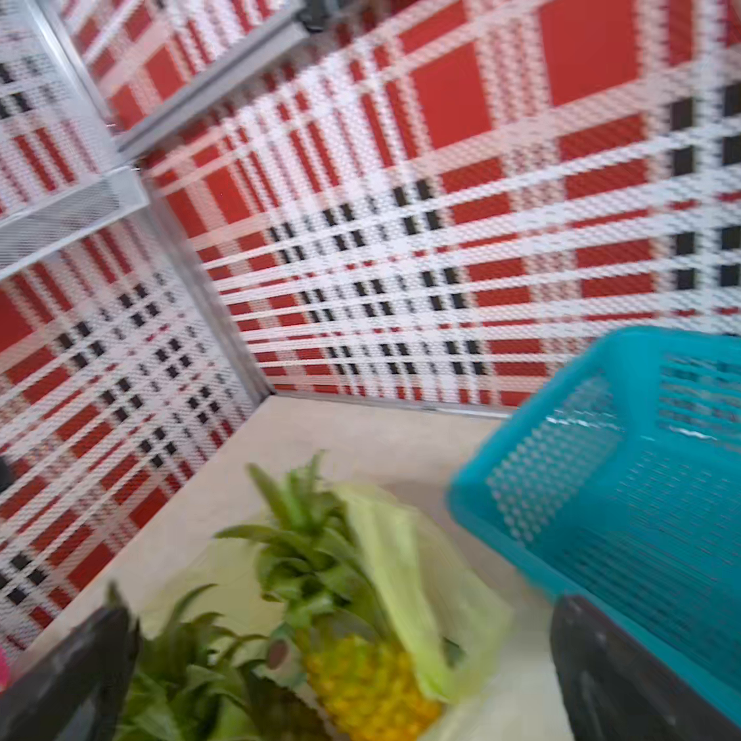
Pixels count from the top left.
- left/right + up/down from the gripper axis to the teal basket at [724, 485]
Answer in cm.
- It's 33.3 cm to the right and 15.3 cm down.
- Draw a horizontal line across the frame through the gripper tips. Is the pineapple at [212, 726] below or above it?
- In the frame, the pineapple at [212, 726] is below the gripper tips.
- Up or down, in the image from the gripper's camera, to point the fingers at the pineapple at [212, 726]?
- That's a move down.
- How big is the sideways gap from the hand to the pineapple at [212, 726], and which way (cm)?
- About 6.8 cm to the left, I think.
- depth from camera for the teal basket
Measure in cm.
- About 38.1 cm.
